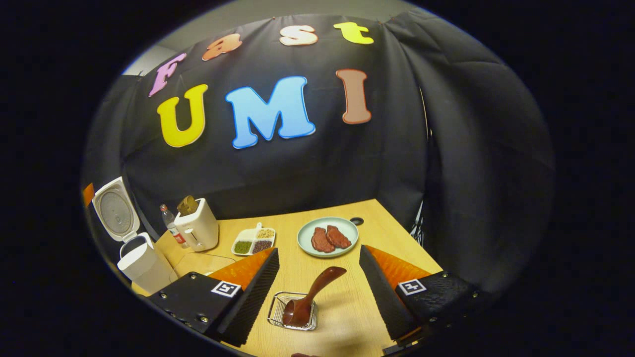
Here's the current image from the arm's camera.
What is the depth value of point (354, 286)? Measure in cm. 29.7
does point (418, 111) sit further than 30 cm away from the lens yes
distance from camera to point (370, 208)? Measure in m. 0.641
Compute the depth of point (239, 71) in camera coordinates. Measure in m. 0.484
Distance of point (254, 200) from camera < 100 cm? yes
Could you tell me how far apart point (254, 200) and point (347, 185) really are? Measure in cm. 44.2
